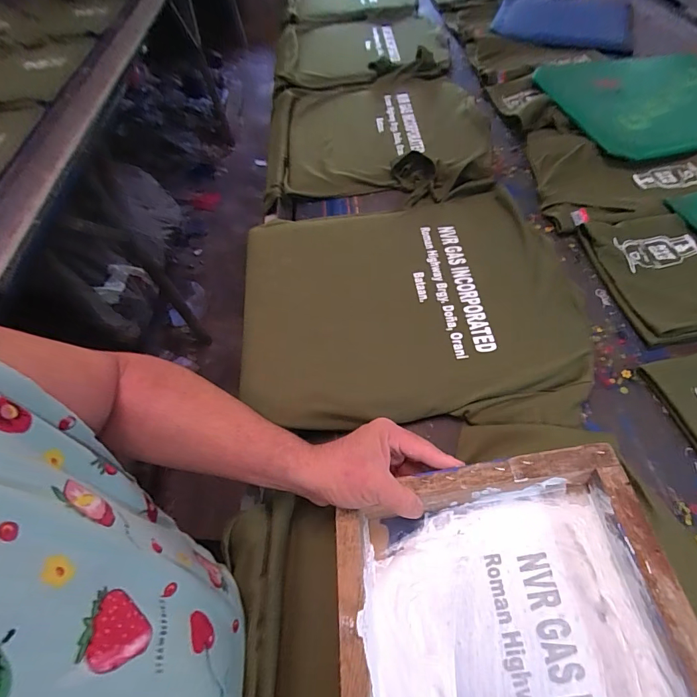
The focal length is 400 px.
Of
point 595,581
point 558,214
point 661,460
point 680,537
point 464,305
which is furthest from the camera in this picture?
point 558,214

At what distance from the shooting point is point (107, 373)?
402mm

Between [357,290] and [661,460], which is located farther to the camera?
[357,290]

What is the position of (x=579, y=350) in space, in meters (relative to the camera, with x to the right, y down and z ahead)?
(0.323, 0.003, 0.528)

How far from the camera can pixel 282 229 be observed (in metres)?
0.720

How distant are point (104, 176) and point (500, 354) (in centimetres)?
136.6

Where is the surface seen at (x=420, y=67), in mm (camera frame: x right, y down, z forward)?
(186, -708, 997)

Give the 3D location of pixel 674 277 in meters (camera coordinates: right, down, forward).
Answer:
(0.502, -0.109, 0.568)

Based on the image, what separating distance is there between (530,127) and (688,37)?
0.545 metres

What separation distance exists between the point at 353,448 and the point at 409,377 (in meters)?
0.165

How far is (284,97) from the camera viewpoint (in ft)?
3.493

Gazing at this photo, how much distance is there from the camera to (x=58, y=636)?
0.244 metres

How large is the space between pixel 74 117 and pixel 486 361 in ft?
3.763

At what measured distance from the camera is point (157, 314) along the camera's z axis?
5.571ft

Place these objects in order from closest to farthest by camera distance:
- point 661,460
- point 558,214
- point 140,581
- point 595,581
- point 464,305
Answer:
1. point 140,581
2. point 595,581
3. point 661,460
4. point 464,305
5. point 558,214

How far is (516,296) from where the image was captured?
0.592 m

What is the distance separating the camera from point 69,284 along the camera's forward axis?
1.537 metres

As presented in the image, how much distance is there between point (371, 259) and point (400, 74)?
592mm

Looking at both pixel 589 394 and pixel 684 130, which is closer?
pixel 589 394

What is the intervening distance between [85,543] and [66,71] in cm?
168.3

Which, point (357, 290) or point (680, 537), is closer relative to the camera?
point (680, 537)

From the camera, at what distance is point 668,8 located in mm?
989

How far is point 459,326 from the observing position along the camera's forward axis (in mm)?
564
